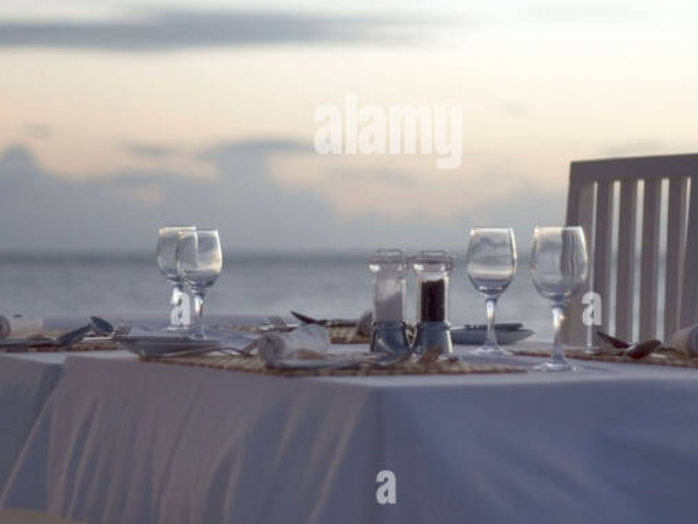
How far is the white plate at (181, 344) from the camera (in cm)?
274.4
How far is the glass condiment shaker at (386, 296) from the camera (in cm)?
264.5
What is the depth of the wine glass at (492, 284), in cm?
249.2
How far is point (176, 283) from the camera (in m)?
3.199
